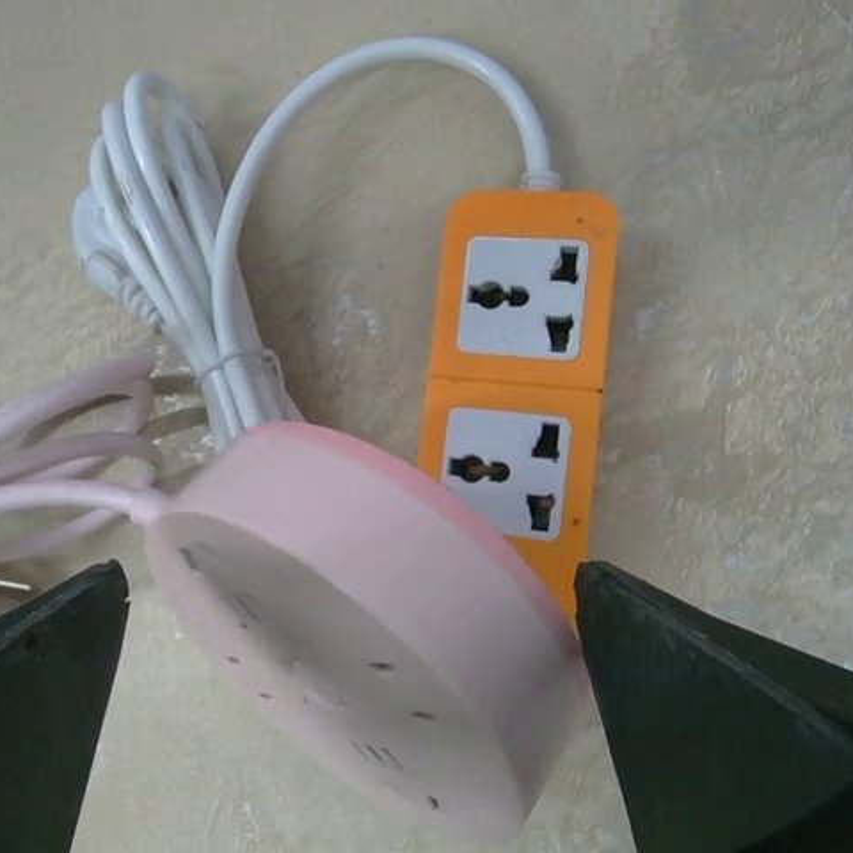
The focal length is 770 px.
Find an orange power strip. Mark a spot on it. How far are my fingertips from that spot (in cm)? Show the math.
Where the fingertips would meet: pixel (351, 574), depth ≈ 14.8 cm
Orange power strip: pixel (510, 422), depth ≈ 21.6 cm
Ahead = object depth − fingertip depth = 21.6 − 14.8 = 6.8 cm
Right of the fingertips ≈ 4.4 cm
Down from the fingertips ≈ -3.0 cm
Distance = √(ahead² + right² + down²) = √(6.8² + 4.4² + (-3.0)²) = 8.6 cm
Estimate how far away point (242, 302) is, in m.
0.25
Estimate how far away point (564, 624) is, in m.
0.14
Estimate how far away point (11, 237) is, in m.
0.30
